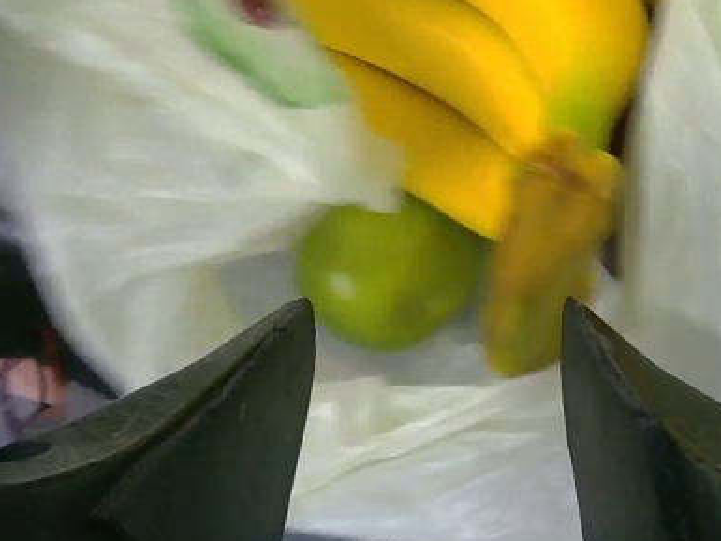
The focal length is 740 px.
Query: Check which of the spot at 510,356 and the spot at 272,292 is farther from the camera. Answer in a sentence.
Result: The farther one is the spot at 272,292.
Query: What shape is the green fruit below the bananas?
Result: The green fruit is round.
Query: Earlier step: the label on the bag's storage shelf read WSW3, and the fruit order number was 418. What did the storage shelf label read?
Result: The storage shelf label read WSW3.
Query: How far does the round green fruit near 388,274 lie from the point of view of this shot? Answer in a sentence.
Result: The camera is 273 millimetres from the round green fruit near 388,274.
Query: For this image, is the spot at 147,218 less than 100 millimetres away from the camera?
Result: no
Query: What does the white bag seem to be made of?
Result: It seems to be made of thin plastic.
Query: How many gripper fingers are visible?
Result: Two gripper fingers
Query: Could you work out the distance between the spot at 375,538 and the round green fruit near 388,274? Tell me briefly.
Result: Roughly 94 millimetres in a straight line.
